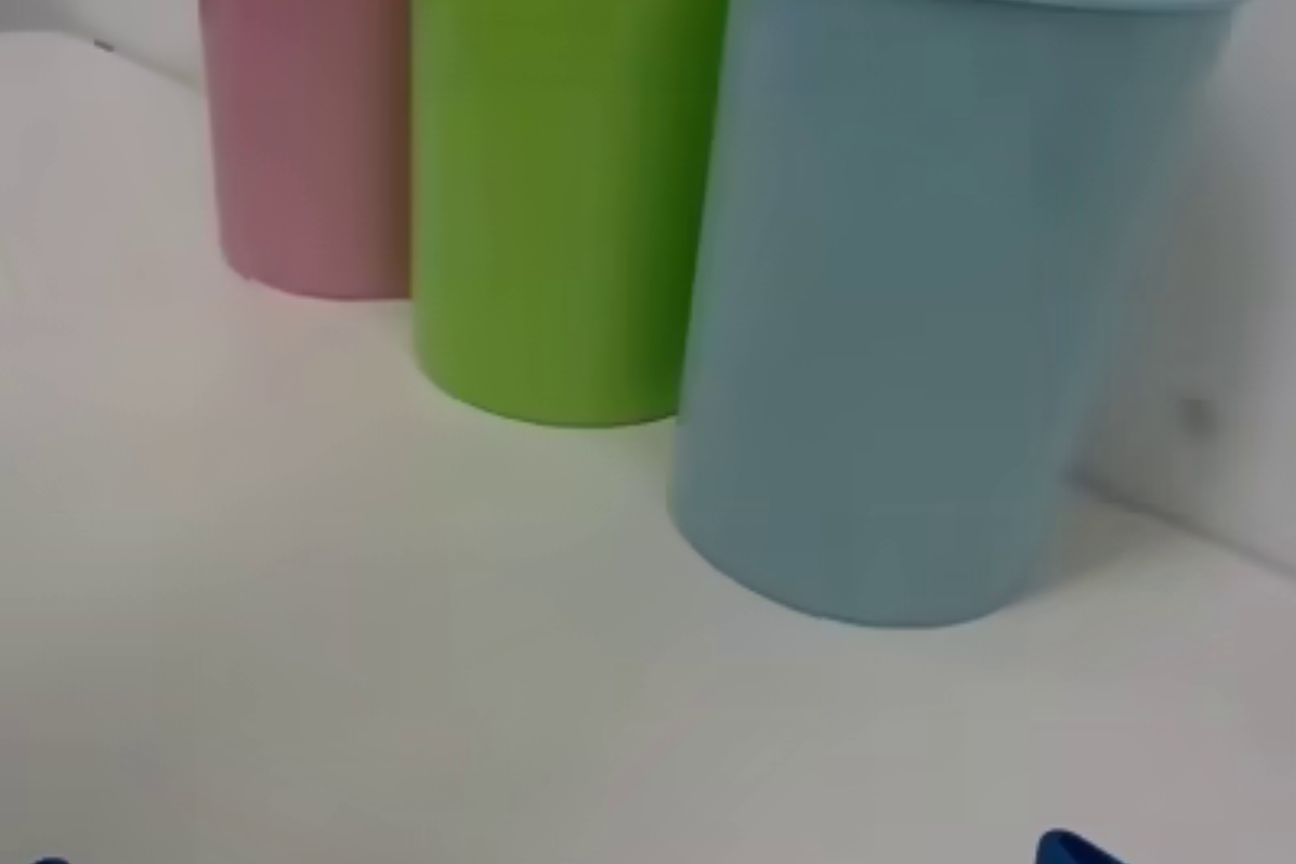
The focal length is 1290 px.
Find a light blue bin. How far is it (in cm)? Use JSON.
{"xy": [920, 193], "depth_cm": 37.8}
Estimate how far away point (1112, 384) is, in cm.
54.5
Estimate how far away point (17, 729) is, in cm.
39.0
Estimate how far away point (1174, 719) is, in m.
0.43
